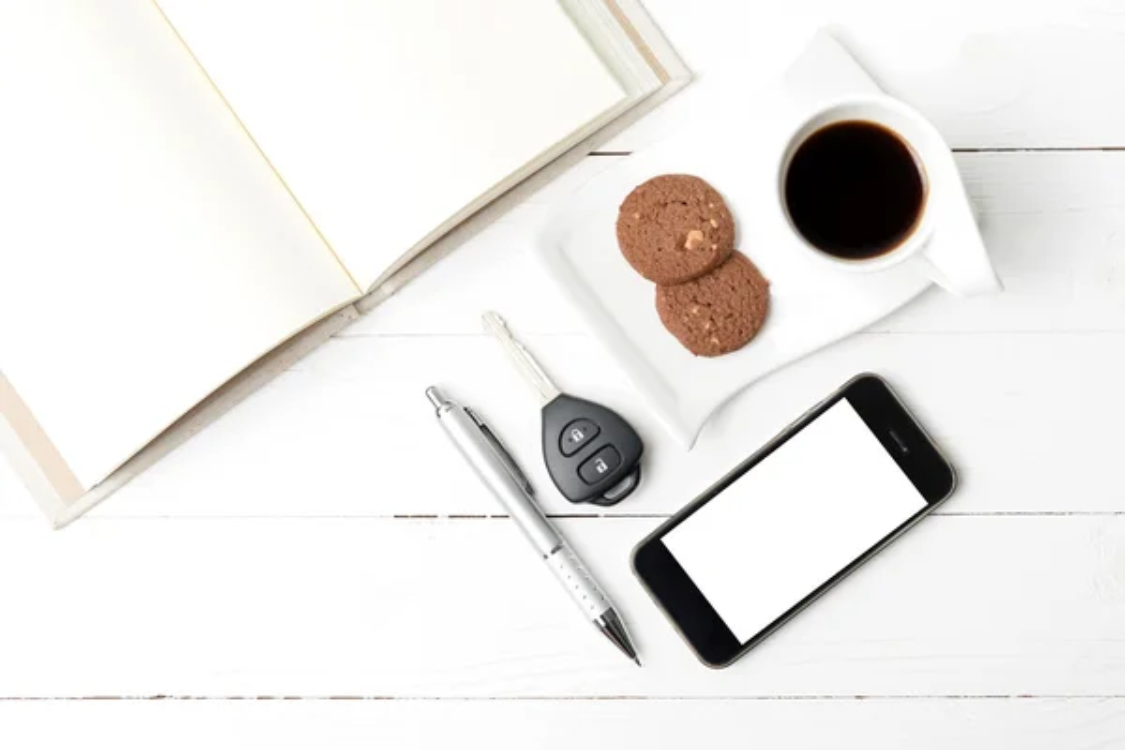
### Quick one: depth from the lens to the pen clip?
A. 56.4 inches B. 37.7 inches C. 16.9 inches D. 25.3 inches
D.

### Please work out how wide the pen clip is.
0.2 inches

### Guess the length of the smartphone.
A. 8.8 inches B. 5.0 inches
B.

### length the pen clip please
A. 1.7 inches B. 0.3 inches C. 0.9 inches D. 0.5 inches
A.

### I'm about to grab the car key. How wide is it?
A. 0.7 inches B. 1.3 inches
B.

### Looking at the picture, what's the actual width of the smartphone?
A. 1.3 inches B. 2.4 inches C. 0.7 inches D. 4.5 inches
B.

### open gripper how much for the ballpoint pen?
0.4 inches

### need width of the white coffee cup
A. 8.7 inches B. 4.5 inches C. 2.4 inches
C.

